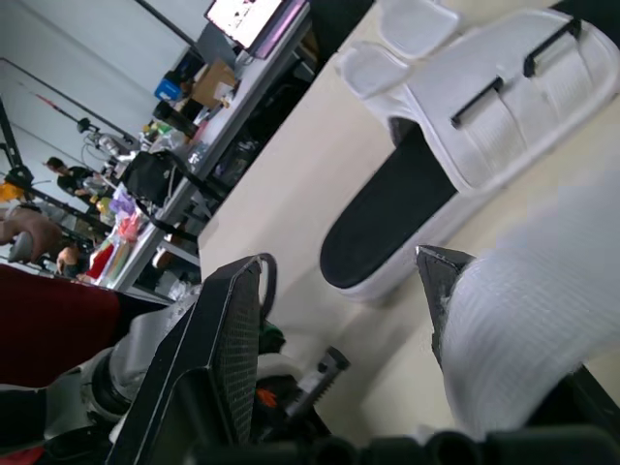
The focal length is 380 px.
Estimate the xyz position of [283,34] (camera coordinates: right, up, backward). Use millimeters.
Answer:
(-102, 699, -1303)

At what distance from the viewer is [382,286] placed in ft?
0.839

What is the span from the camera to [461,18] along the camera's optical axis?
27.4 cm

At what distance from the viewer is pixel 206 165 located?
1309 mm

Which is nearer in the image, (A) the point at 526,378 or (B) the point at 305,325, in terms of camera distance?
(A) the point at 526,378

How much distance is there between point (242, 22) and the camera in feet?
4.668

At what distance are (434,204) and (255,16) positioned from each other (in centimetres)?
146.3

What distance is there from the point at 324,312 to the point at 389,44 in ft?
0.719

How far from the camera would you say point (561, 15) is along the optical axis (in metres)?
0.213

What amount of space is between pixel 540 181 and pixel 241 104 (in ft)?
3.981

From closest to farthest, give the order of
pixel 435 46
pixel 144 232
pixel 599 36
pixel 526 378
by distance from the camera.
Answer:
pixel 526 378 → pixel 599 36 → pixel 435 46 → pixel 144 232

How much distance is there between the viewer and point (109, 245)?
1381 millimetres

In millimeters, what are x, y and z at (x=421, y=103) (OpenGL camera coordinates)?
(67, 81, -231)

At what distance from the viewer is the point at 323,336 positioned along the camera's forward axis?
0.294 meters

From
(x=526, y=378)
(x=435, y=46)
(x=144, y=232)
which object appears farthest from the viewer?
(x=144, y=232)

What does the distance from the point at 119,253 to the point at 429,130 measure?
1336 mm

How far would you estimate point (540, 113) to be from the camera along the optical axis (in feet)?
0.686

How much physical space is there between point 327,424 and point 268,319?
0.134 meters

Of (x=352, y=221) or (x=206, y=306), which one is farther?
(x=352, y=221)

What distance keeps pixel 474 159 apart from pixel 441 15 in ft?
0.449

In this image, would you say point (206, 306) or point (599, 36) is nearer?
point (206, 306)

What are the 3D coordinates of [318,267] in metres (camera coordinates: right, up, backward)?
(0.005, -0.029, -0.342)

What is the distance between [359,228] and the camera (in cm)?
28.0
